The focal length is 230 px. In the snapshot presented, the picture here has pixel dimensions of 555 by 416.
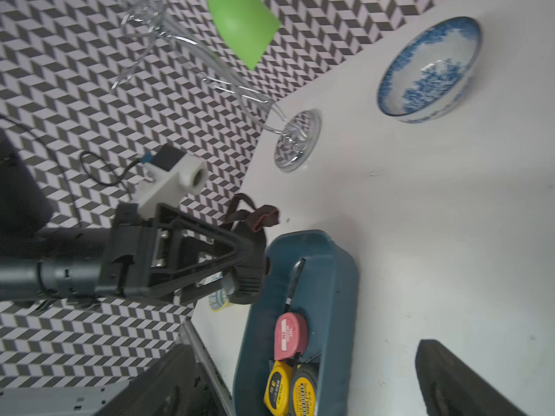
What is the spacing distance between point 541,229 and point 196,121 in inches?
29.10

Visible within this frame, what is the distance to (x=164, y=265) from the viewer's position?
172mm

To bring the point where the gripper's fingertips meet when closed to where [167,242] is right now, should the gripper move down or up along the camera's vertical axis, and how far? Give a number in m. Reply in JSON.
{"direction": "up", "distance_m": 0.029}

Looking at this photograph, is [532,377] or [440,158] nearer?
[532,377]

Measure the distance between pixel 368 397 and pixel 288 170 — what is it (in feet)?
1.293

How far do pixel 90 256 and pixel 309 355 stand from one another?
0.874 ft

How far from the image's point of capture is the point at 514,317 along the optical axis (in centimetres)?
17.2

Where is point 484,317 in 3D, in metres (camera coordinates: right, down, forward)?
(0.177, 0.087, 0.186)

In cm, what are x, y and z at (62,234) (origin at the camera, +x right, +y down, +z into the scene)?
(-16.9, 2.0, 19.1)

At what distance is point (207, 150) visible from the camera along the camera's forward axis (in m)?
0.730

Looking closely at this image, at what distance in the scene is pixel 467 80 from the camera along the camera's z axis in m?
0.240

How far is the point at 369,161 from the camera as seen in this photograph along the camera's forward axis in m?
0.350

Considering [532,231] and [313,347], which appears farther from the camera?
[313,347]

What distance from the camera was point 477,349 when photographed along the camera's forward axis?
18.2cm

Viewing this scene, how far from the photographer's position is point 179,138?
0.685m

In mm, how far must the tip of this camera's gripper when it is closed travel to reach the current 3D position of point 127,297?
123

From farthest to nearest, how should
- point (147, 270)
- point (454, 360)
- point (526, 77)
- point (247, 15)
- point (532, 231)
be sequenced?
point (247, 15)
point (526, 77)
point (532, 231)
point (147, 270)
point (454, 360)

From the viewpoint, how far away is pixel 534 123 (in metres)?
0.211

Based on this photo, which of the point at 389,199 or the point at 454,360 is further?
the point at 389,199

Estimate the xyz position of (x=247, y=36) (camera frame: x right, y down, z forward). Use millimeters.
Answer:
(-40, -226, 338)

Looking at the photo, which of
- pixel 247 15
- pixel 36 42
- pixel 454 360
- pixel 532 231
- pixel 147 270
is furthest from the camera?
pixel 36 42

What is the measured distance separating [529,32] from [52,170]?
84.4 cm

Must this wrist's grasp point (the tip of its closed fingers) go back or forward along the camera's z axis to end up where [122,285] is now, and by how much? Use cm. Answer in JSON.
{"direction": "forward", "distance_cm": 6.1}

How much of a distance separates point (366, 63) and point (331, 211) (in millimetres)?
298

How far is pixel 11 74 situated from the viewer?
505 millimetres

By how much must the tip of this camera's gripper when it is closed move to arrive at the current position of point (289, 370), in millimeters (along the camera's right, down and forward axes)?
(6, 146, 207)

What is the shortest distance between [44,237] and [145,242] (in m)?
0.096
